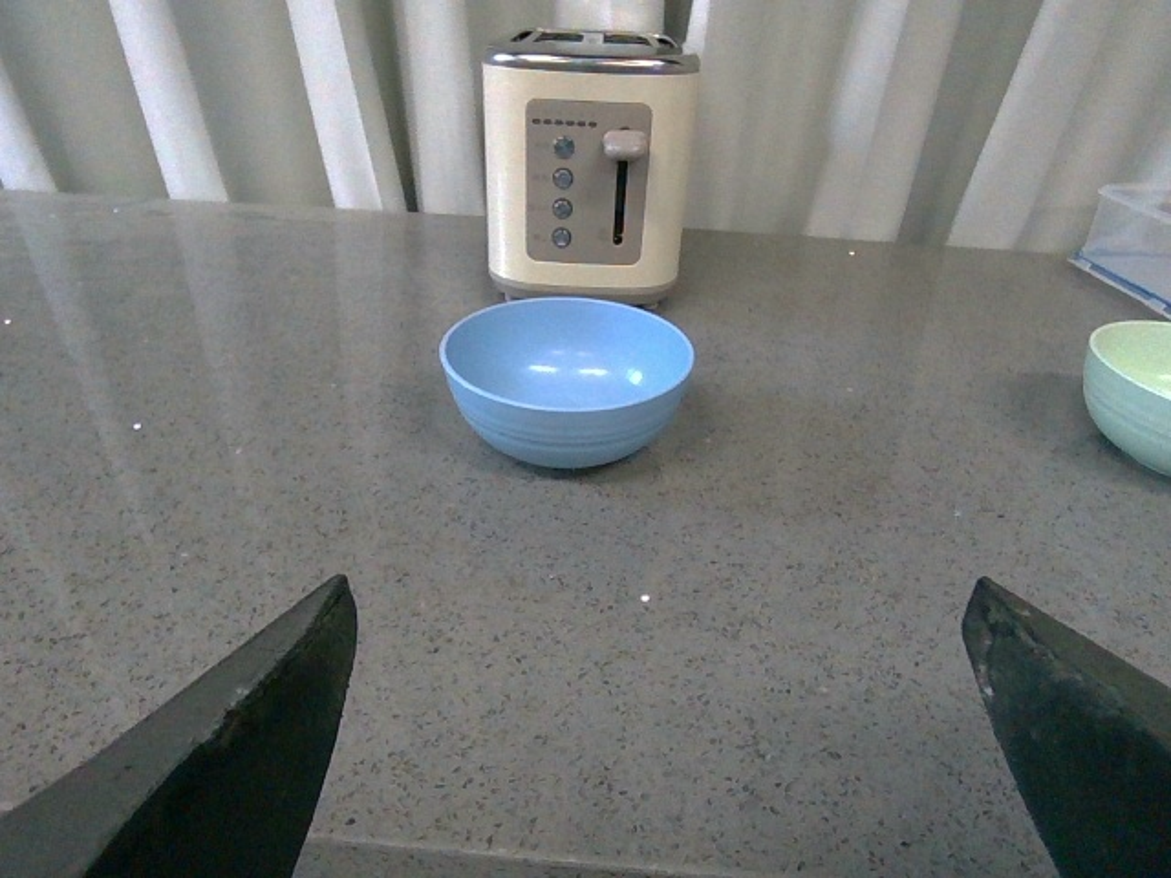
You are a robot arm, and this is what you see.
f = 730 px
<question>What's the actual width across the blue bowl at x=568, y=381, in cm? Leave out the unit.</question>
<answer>11.8</answer>
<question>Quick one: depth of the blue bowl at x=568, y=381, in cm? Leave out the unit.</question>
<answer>44.9</answer>
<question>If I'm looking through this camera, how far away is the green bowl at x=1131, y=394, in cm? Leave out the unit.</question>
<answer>37.9</answer>
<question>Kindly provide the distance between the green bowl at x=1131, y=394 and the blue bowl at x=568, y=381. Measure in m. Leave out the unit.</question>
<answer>0.306</answer>
